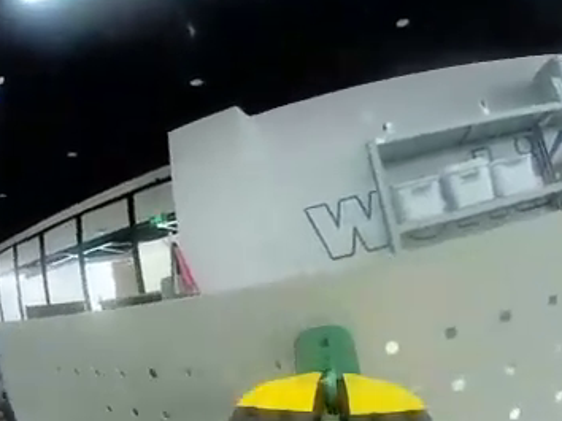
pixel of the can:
can not visible
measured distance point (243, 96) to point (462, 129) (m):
1.76
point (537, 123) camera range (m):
1.97
